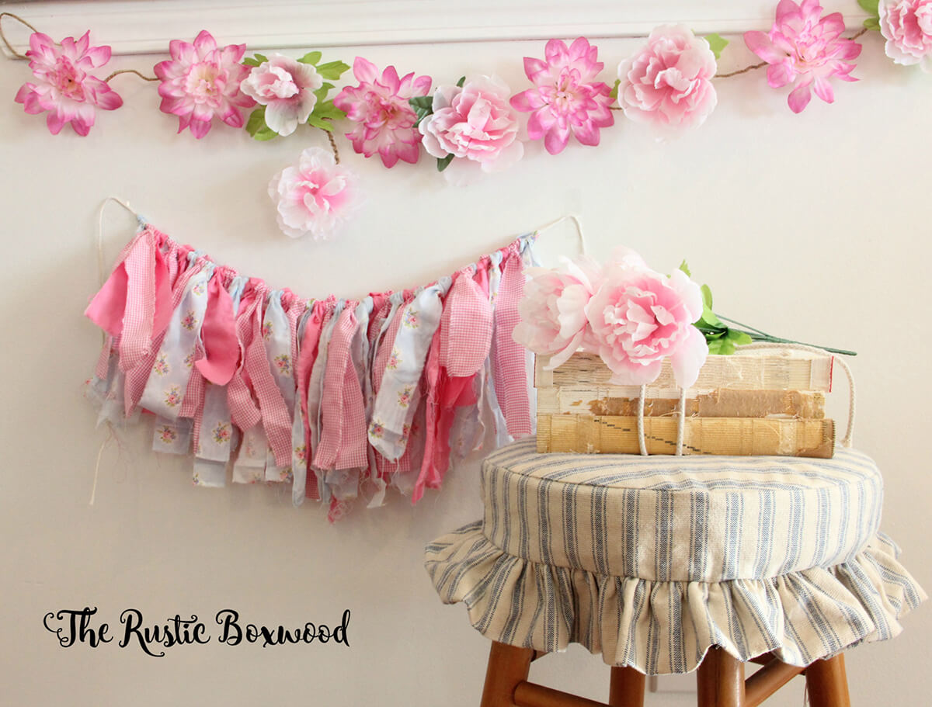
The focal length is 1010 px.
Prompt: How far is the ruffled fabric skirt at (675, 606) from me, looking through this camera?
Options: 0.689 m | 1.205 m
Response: 0.689 m

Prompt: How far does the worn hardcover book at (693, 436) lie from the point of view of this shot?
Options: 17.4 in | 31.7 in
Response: 31.7 in

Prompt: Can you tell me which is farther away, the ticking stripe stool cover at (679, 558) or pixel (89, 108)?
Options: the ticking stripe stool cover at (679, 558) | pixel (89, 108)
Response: pixel (89, 108)

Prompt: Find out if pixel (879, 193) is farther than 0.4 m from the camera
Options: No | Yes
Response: Yes

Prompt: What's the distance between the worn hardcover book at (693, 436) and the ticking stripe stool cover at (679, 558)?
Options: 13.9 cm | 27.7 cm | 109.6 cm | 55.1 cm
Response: 13.9 cm

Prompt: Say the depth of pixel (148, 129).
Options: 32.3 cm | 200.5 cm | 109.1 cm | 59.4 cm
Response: 109.1 cm

